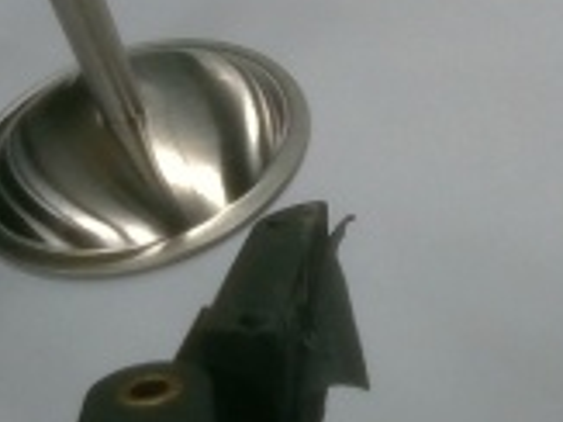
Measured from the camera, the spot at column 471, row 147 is 30.4 centimeters away.
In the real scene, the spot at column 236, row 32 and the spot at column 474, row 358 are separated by 21.7 centimeters, point to point.
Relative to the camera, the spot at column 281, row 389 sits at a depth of 7.5 centimeters.
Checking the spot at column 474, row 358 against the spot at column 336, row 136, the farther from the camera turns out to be the spot at column 336, row 136.
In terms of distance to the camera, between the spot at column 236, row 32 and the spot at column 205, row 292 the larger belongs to the spot at column 236, row 32.
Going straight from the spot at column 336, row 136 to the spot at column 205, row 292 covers 9.1 centimeters.
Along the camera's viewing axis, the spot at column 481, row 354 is 23.9 centimeters out.
